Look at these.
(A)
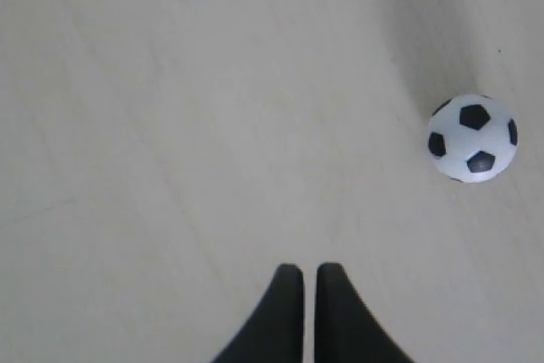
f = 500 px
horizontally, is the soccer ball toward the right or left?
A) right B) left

A

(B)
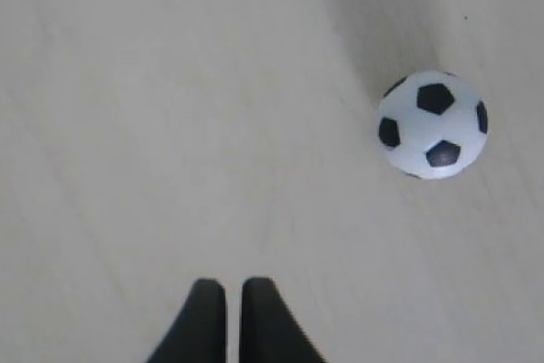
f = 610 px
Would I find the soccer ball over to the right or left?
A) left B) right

B

